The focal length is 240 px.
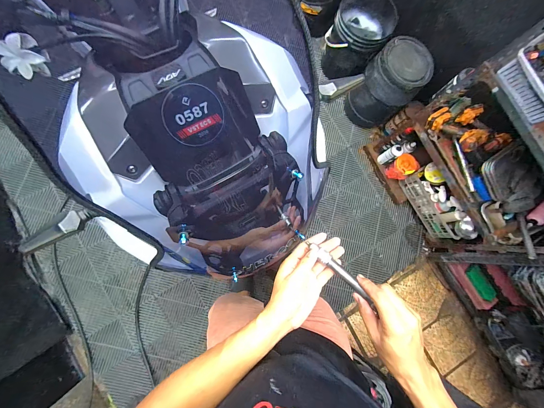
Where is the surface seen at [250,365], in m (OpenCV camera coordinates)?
(-0.031, 0.239, 0.354)

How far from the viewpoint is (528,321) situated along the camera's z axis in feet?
3.55

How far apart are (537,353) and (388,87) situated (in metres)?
1.43

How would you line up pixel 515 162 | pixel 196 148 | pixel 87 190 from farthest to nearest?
pixel 515 162 → pixel 87 190 → pixel 196 148

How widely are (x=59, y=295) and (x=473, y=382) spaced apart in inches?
86.92

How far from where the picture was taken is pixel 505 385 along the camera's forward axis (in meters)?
1.24

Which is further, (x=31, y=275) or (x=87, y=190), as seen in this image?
(x=31, y=275)

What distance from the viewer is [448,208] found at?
1.23 meters

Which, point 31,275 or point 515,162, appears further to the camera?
point 31,275

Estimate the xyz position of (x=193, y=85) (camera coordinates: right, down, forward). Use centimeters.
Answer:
(-8.9, -13.4, 27.1)

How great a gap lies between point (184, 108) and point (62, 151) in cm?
23.5

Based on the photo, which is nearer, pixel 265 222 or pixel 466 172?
pixel 265 222

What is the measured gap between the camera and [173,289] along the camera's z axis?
126.7 cm

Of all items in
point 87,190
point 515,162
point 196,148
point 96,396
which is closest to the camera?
point 196,148

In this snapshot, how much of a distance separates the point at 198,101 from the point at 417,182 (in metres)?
1.34

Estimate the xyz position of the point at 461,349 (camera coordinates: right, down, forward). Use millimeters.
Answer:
(1085, 831, 1368)

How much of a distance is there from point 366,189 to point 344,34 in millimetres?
847

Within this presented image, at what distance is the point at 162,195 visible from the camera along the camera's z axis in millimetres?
329

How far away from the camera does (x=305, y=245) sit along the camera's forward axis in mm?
408

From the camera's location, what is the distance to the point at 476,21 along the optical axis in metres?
1.08

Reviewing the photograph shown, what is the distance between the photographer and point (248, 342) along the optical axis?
0.36 m

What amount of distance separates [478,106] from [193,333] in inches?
68.72

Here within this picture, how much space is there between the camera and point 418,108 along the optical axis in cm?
124.0
